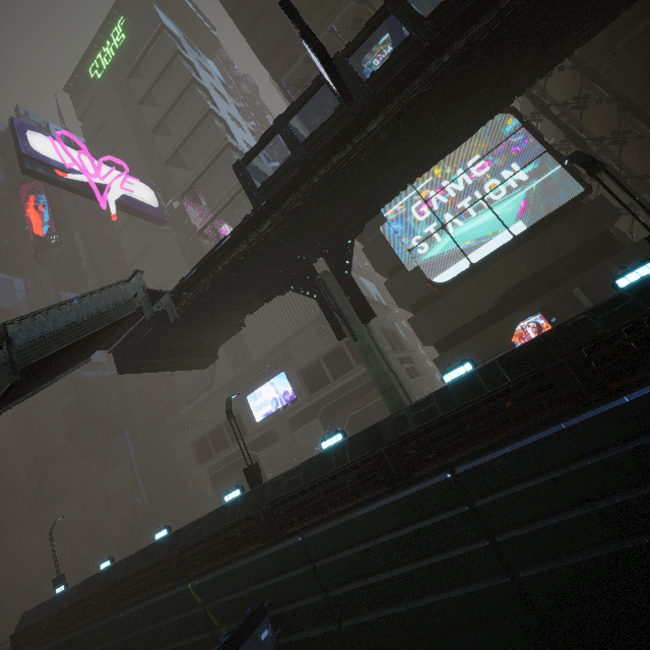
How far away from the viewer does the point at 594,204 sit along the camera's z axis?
56.0ft

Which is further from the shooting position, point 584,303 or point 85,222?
point 85,222

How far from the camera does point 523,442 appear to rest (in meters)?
8.80

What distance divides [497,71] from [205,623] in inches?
973

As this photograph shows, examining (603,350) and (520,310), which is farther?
(520,310)

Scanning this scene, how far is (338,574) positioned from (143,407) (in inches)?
1514

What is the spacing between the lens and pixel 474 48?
36.6 ft

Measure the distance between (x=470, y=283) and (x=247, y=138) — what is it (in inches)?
1516

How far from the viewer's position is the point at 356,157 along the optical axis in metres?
12.9

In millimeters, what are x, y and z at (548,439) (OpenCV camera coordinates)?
(5862, 2991, 8508)

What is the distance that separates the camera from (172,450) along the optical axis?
132 feet

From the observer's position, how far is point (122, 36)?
4756cm

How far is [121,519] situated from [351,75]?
48.4m

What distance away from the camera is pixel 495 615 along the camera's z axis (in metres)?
8.77

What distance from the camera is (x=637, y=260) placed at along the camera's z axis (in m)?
16.1

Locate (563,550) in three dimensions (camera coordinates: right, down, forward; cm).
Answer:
(601, 570, 820)

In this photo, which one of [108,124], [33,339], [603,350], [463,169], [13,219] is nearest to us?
[603,350]

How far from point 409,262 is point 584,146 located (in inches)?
433

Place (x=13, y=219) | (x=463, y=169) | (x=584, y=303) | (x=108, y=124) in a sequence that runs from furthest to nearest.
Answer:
1. (x=13, y=219)
2. (x=108, y=124)
3. (x=463, y=169)
4. (x=584, y=303)

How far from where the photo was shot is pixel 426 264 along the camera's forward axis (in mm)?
20578

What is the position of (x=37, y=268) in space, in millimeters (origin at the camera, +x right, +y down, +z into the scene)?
(-48948, -9582, 55250)

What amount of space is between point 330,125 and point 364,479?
13589 millimetres

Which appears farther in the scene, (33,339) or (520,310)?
(520,310)
